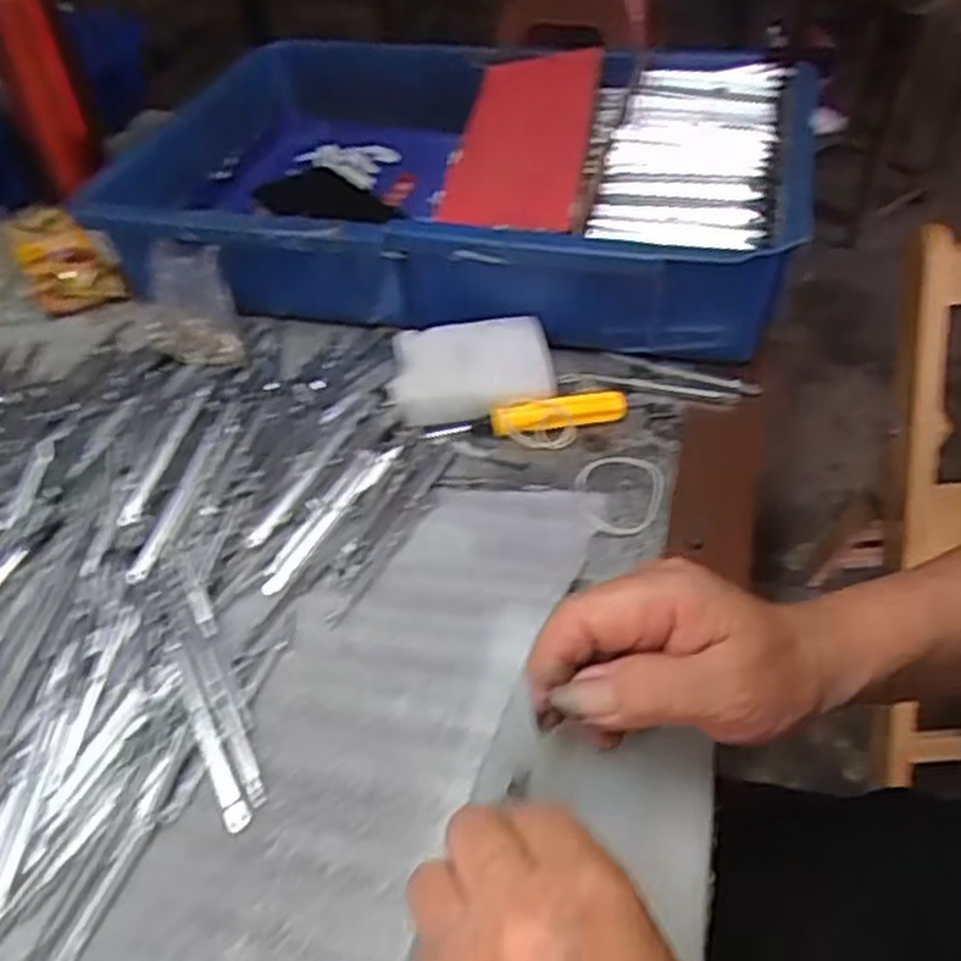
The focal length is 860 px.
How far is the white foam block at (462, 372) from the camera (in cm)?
47.8
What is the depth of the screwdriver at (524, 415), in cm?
45.4
